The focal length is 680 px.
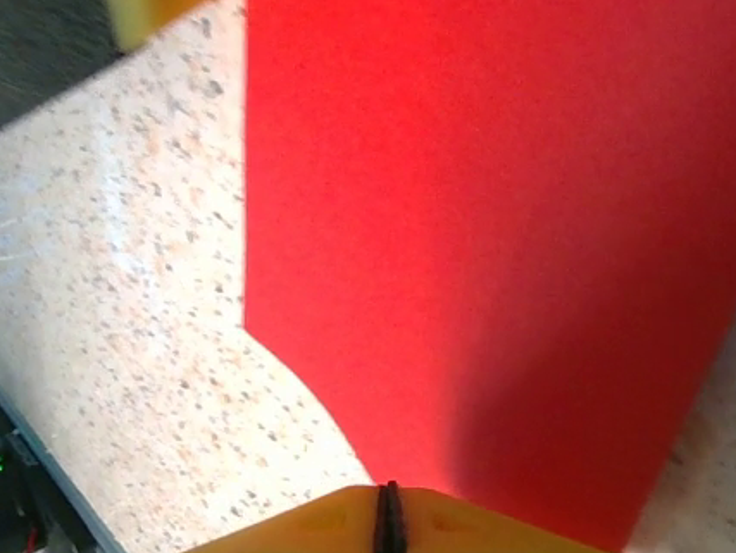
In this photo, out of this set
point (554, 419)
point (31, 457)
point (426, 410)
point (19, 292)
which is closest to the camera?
point (554, 419)

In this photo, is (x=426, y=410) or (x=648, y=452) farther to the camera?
(x=426, y=410)

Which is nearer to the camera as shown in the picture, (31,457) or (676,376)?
(676,376)

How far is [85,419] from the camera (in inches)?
11.83

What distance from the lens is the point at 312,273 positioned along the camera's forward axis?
0.131 metres

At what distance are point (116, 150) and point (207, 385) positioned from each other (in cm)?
6.9

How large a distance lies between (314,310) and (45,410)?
28.5cm

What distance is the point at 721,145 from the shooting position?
0.223 feet

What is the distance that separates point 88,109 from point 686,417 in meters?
0.174

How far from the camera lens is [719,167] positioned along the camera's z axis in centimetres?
6.9

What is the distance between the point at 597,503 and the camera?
94 mm

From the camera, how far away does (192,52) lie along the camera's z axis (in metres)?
0.140

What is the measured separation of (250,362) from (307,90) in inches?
2.83

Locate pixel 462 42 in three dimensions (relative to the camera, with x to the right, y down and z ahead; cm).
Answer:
(1.2, -3.1, 8.8)

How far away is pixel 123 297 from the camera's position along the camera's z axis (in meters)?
0.215

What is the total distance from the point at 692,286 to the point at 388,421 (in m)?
0.066

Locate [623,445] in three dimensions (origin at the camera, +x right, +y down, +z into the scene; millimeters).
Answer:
(33, 22, 88)

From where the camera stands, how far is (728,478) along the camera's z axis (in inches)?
3.08

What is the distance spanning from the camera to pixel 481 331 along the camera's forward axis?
0.102 m

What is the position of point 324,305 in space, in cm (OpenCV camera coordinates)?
(-0.8, 0.6, 13.1)

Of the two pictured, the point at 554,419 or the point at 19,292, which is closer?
the point at 554,419

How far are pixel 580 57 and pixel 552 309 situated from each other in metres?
0.033

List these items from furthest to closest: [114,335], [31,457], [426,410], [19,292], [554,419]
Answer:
[31,457] → [19,292] → [114,335] → [426,410] → [554,419]
